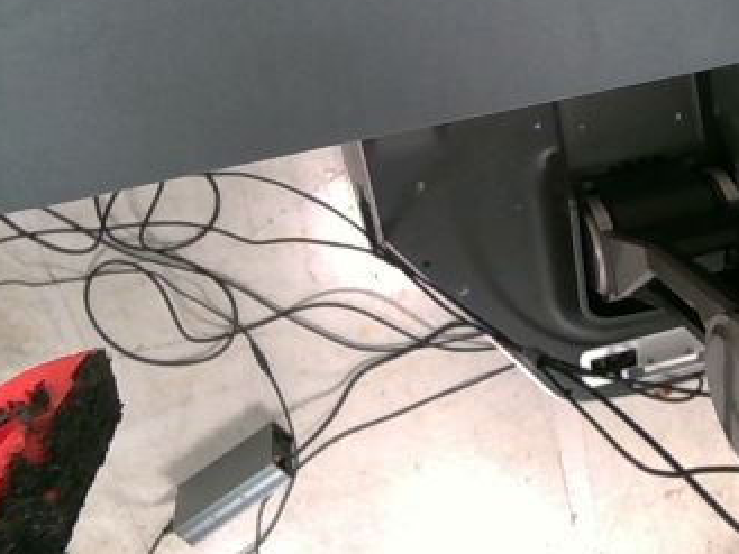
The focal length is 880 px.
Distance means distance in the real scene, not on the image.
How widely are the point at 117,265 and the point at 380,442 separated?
51.9cm

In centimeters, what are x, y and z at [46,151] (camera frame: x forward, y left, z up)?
(29.4, 10.4, 4.1)

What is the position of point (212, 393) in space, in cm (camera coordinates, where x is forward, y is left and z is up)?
(140.8, 23.7, -17.6)

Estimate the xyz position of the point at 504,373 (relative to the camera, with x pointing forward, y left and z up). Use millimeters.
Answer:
(1447, -223, -157)

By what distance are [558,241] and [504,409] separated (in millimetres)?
542

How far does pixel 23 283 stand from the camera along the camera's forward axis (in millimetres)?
1270

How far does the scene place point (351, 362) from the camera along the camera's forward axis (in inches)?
55.22

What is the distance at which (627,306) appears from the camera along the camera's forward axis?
1060 millimetres

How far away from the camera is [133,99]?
0.940 ft

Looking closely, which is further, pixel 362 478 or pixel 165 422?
pixel 362 478

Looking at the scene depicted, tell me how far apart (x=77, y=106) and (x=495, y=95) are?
0.447 feet

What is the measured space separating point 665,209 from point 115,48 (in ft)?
2.550

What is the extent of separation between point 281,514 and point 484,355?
448 millimetres

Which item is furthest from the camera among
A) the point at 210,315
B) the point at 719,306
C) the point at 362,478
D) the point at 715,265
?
the point at 362,478

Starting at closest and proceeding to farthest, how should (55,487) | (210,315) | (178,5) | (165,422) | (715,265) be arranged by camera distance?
1. (55,487)
2. (178,5)
3. (715,265)
4. (210,315)
5. (165,422)

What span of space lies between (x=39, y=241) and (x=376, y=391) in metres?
0.549

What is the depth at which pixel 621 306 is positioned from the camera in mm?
1061

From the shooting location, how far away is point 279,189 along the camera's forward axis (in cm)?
123.0

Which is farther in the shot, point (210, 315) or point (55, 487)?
point (210, 315)

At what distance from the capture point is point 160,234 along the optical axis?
1.252 metres

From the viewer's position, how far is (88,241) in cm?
124.6

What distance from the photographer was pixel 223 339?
4.457 feet

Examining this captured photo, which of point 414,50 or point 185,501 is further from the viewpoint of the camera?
point 185,501
